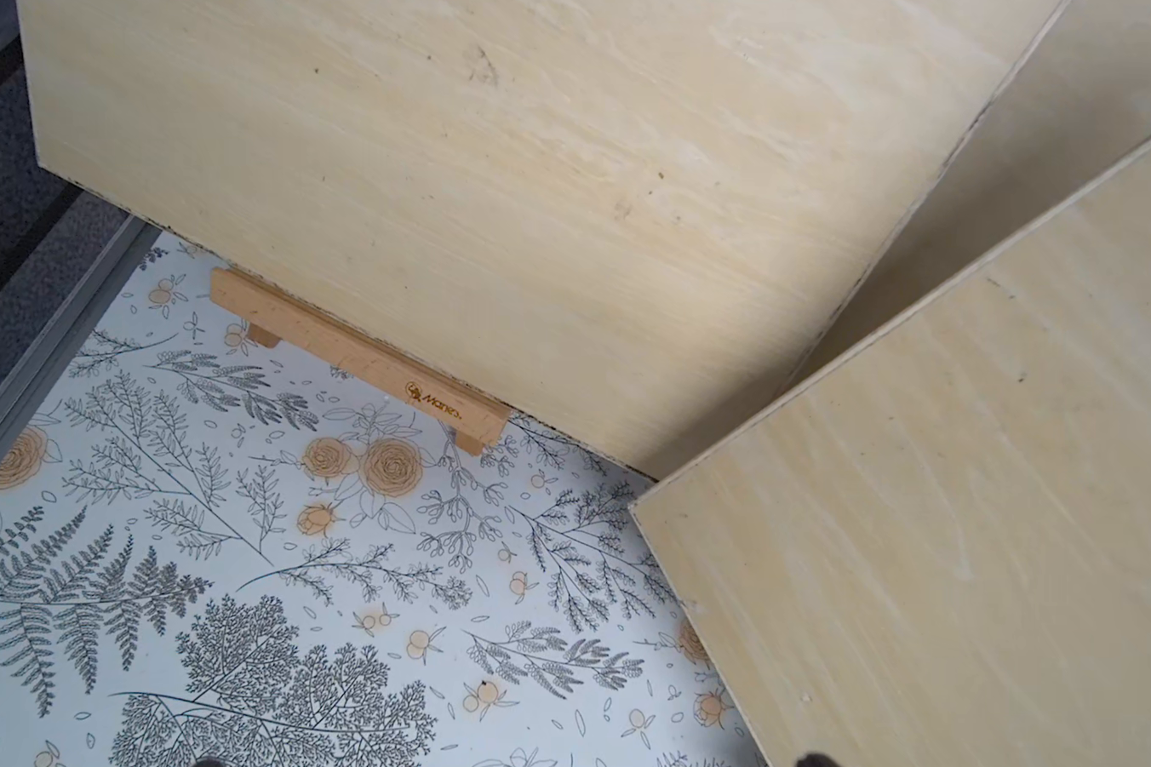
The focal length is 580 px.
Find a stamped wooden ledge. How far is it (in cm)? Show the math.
Location: (359, 360)
Edge pixels: (211, 289), (500, 435)
Size in the image = √((500 - 211)² + (435 - 289)²) = 324 px
Real size ≈ 19.0 cm
Depth = focal length · real size / size in the image = 580 · 19.0 / 324 = 34.0 cm
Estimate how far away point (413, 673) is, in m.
0.323
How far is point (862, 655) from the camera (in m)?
0.256
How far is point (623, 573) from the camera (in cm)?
37.4
